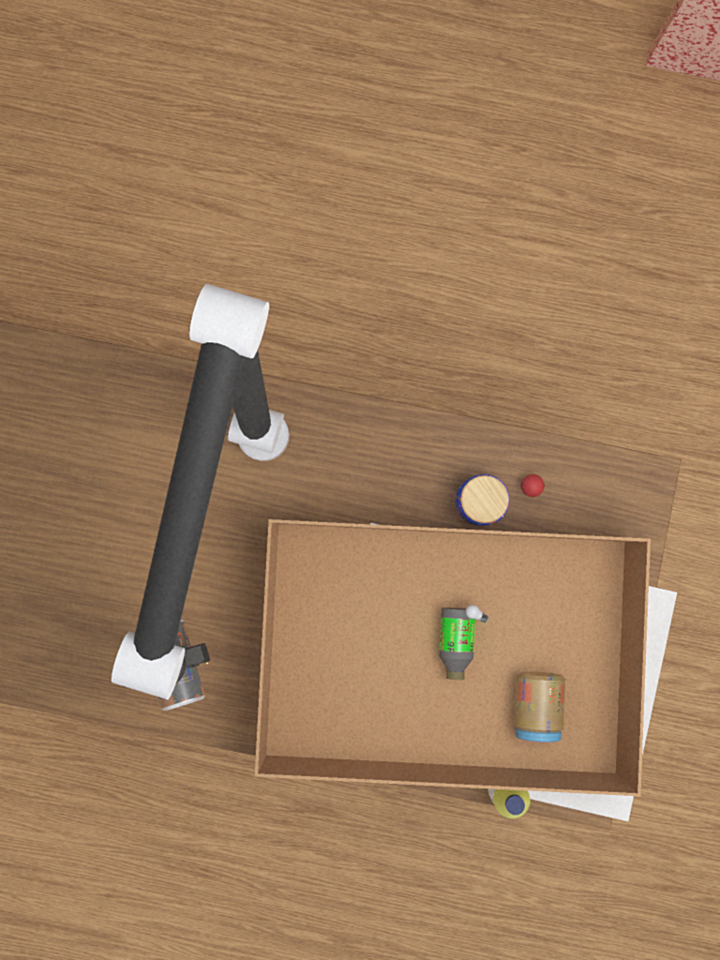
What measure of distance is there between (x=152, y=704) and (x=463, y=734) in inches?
20.88

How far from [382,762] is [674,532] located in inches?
47.08

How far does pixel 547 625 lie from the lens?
2074 mm

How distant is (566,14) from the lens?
3.006m

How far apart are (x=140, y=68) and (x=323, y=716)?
1759mm

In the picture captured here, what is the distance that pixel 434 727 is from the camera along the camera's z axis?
2066mm

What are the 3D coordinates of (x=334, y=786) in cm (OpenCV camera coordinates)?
(-6.1, 72.9, 290.9)

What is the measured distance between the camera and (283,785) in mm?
2909

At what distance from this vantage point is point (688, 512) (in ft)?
9.650

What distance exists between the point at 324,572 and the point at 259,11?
1.618 meters

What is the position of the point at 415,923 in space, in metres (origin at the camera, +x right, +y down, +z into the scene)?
(0.132, 1.052, 2.892)

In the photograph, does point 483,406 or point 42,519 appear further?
point 483,406

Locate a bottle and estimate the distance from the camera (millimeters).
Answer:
(457, 641), 2016 millimeters

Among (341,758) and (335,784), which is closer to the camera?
(341,758)

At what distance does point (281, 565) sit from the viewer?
6.827ft

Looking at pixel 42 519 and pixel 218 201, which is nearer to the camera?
pixel 42 519

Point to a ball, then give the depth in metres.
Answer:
[532,485], 2.052 metres

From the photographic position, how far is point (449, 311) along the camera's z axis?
2.968 m

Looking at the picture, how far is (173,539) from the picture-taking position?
1437mm
